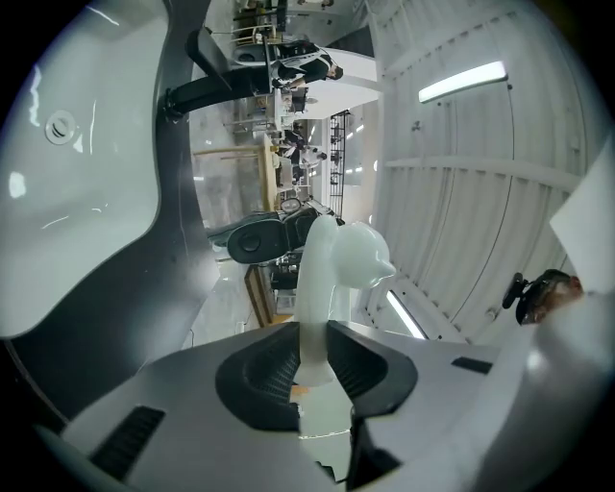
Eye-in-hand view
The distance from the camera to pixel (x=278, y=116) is 1.70 meters.
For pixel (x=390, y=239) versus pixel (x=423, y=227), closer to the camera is pixel (x=423, y=227).
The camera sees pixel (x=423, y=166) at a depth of 1.60 meters.
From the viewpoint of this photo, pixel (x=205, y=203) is 1.33 meters away.
